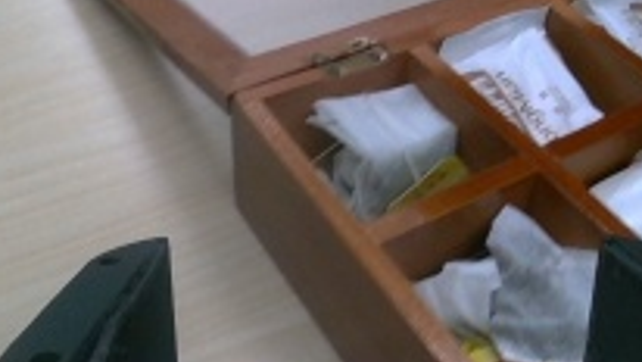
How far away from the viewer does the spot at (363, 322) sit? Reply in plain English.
The spot at (363, 322) sits about 7.0 inches away.
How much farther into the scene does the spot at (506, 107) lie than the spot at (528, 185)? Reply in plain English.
1.5 inches farther.
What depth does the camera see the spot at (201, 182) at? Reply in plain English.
The spot at (201, 182) sits about 9.8 inches away.
